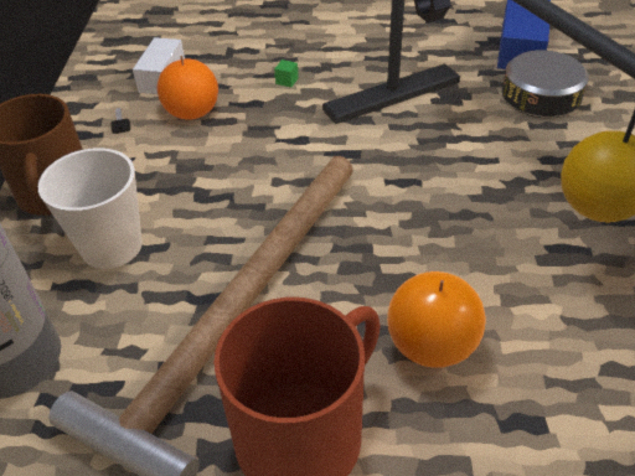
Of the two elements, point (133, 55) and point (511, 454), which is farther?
point (133, 55)

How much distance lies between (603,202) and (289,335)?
0.239m

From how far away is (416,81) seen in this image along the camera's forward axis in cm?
75.7

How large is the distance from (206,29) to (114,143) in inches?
9.67

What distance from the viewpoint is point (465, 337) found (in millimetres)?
469

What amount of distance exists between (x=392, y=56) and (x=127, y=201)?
0.330 meters

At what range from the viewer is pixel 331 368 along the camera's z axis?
46.7 centimetres

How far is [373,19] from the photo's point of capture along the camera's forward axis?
0.881 meters

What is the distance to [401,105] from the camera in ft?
2.446

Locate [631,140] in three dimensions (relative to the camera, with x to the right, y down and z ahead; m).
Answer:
(0.220, -0.068, 0.475)

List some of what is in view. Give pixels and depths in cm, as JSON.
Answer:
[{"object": "can", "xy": [545, 83], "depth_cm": 70.5}, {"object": "hammer", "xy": [191, 356], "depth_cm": 49.3}, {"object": "mug", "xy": [295, 381], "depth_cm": 49.4}]

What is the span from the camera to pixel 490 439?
46.6 cm

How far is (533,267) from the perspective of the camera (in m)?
0.576

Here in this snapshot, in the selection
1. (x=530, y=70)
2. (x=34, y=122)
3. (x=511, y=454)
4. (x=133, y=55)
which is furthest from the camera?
(x=133, y=55)

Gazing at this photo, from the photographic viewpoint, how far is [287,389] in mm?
494

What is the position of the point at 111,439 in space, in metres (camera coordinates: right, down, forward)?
(-0.139, 0.135, 0.446)

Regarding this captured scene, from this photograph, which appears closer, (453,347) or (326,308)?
(326,308)

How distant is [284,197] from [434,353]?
0.791ft
